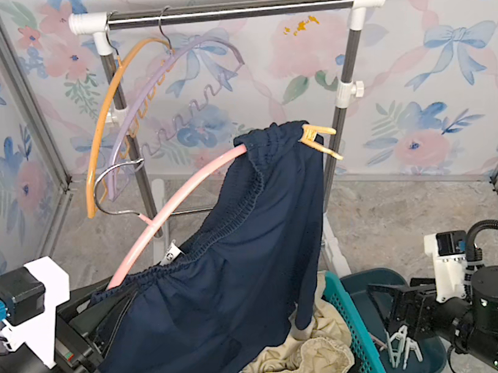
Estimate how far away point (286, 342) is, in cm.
79.0
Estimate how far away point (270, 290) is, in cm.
85.7
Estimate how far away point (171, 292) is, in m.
0.51
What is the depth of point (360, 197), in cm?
119.9
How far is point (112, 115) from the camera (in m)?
0.77
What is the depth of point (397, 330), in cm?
61.9
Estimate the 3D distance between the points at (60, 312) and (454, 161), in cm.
112.4
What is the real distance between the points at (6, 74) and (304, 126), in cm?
78.1
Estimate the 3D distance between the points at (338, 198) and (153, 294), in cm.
79.1
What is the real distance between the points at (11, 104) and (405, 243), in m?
0.97
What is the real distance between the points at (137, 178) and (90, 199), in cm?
22.4
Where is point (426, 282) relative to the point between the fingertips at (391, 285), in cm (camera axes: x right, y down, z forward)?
5.3, -0.6, -0.2
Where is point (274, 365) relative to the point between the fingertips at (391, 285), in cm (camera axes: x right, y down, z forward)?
-17.5, 15.0, 9.4
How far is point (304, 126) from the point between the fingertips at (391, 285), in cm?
31.0
